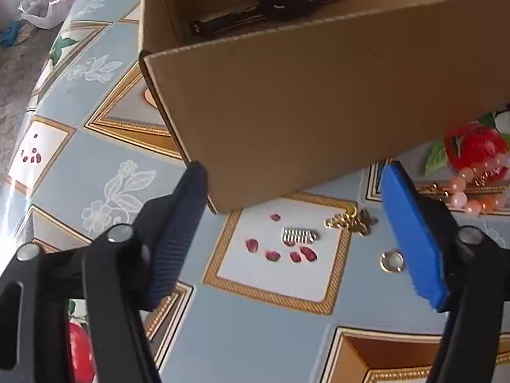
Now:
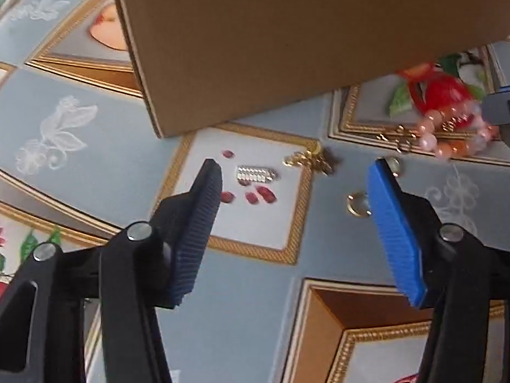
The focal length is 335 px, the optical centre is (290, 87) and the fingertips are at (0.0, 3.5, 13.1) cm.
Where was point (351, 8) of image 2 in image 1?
[386, 93]
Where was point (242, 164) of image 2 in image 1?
[287, 227]
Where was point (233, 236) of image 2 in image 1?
[277, 290]
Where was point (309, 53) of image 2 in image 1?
[347, 132]
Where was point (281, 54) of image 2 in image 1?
[321, 137]
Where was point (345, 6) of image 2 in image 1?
[380, 93]
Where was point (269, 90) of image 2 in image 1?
[312, 166]
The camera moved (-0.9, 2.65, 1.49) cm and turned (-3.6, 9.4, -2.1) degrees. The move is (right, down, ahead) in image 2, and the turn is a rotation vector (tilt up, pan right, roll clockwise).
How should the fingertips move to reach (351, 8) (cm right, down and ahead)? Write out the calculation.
In image 1: (386, 93)
Lens distortion: small
With the camera's turn undone = (386, 93) rotated by (3.6, -9.4, 2.1) degrees = (329, 74)
Shift in y = 74 - 8 = 66 px
Pixels from centre = 74 - 87 = -13 px
Depth = (focal length * move down - pixels from centre * move ahead) / shift = (335 * 2.65 - (-13) * 1.49) / 66 = (887.75 - (-19.37)) / 66 = 907.12 / 66 = 13.7 cm
Right of the camera = (x - centre x) * depth / focal length = (351 - 290) * 13.7 / 335 = 2.5 cm
Down from the camera = (y - centre y) * depth / focal length = (8 - 87) * 13.7 / 335 = -3.2 cm
Offset = (right, down, depth) - fingertips = (2.5, -3.2, 13.7) - (0.0, 3.5, 13.1) = (2.5, -6.7, 0.6) cm
Between the fingers? no
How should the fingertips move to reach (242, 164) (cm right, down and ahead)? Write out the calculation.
In image 1: (287, 227)
Lens distortion: too large to triangulate
Estimated depth ≈ 15.4 cm
Right of the camera ≈ -2.3 cm
Down from the camera ≈ 3.7 cm
Offset = (right, down, depth) - fingertips = (-2.3, 3.7, 15.4) - (0.0, 3.5, 13.1) = (-2.3, 0.2, 2.3) cm
Between the fingers? no
